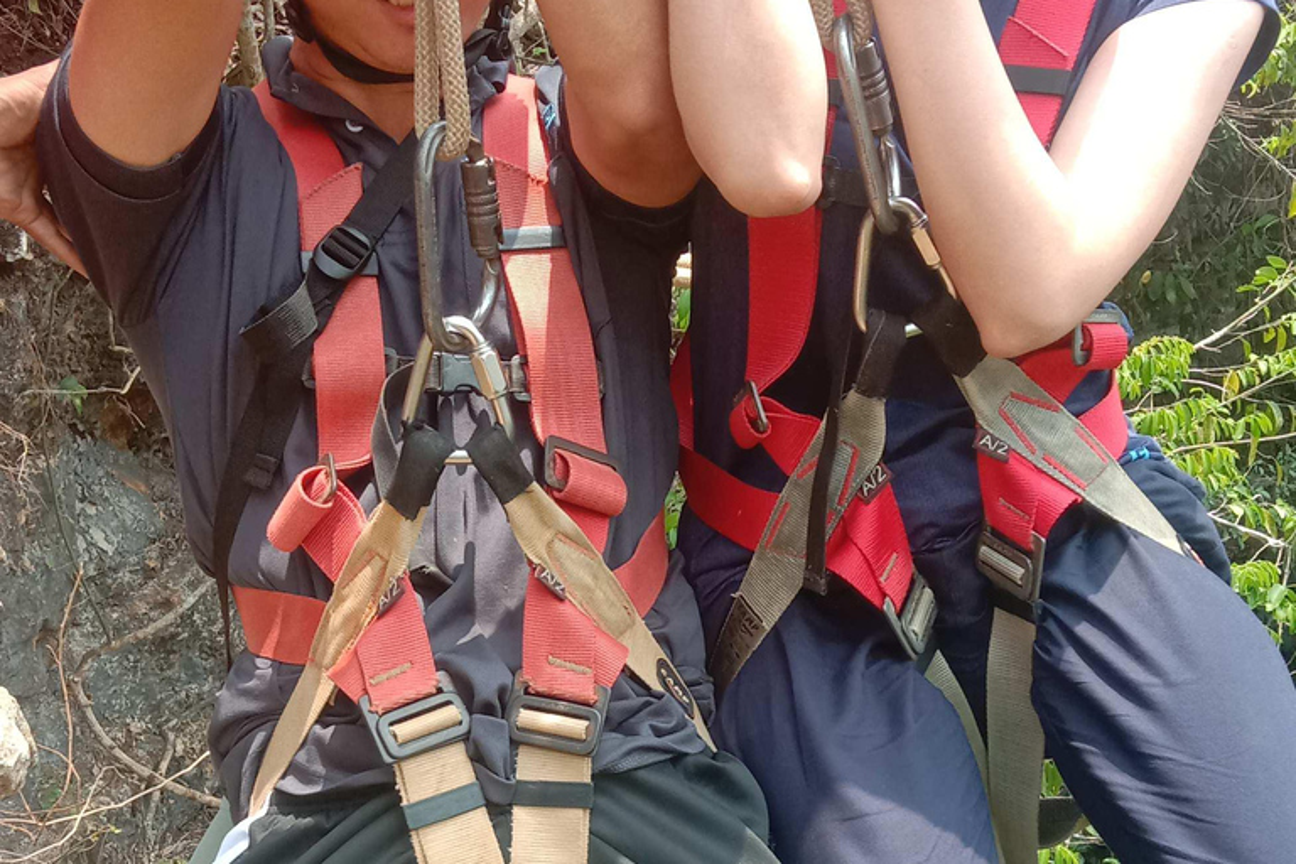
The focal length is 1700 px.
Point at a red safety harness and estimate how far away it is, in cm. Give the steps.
Pixel: (360, 395)
Edges: (436, 689), (512, 76)
Apparent size = √((512 − 436)² + (689 − 76)²) = 618 px
True size ≈ 33.3 cm
Distance from the camera = focal length × true size ÷ apparent size = 1700 × 33.3 ÷ 618 = 91.6 cm
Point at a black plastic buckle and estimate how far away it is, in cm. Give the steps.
Pixel: (405, 714)
Edges: (372, 733), (468, 716)
Apparent size = √((468 − 372)² + (733 − 716)²) = 97 px
True size ≈ 4.8 cm
Distance from the camera = focal length × true size ÷ apparent size = 1700 × 4.8 ÷ 97 = 84.1 cm
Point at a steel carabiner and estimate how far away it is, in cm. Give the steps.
Pixel: (869, 120)
Edges: (847, 16), (893, 233)
Apparent size = √((893 − 847)² + (233 − 16)²) = 222 px
True size ≈ 11.2 cm
Distance from the camera = focal length × true size ÷ apparent size = 1700 × 11.2 ÷ 222 = 85.8 cm
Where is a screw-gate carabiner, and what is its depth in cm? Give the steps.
Pixel: (476, 232)
Edges: (442, 120), (456, 351)
Apparent size = √((456 − 442)² + (351 − 120)²) = 231 px
True size ≈ 11.1 cm
Distance from the camera = focal length × true size ÷ apparent size = 1700 × 11.1 ÷ 231 = 81.7 cm
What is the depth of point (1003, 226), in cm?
86.0
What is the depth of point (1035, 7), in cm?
92.6
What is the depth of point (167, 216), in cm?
92.9
